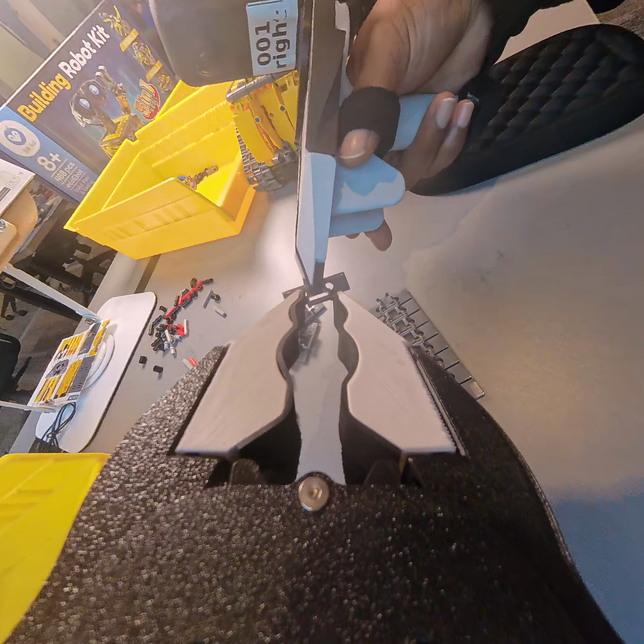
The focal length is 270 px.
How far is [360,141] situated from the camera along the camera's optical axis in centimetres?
13.2

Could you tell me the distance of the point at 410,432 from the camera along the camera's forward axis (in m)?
0.07

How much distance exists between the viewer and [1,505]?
221mm

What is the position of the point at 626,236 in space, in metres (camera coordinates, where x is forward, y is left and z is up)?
(0.166, -0.187, 0.052)

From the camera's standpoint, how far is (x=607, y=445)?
133mm

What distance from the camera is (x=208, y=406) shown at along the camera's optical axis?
0.07m

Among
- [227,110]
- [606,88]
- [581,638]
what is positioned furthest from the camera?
[227,110]

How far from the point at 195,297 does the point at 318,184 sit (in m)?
0.28

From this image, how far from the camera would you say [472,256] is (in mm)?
206

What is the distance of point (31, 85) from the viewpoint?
41.1 centimetres

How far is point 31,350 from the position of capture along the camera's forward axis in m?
2.38

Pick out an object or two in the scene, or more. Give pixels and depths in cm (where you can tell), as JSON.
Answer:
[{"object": "tabletop", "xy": [523, 313], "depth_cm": 17.5}, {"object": "small grey link", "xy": [332, 285]}]

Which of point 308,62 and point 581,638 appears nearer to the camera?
point 581,638

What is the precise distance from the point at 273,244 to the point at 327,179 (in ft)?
0.67

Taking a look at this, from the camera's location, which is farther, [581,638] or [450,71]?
[450,71]

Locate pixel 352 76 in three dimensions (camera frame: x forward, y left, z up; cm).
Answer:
(14.3, -1.6, 13.0)

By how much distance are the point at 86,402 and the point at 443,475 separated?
0.46 metres

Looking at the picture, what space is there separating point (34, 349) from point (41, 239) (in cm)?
170.8
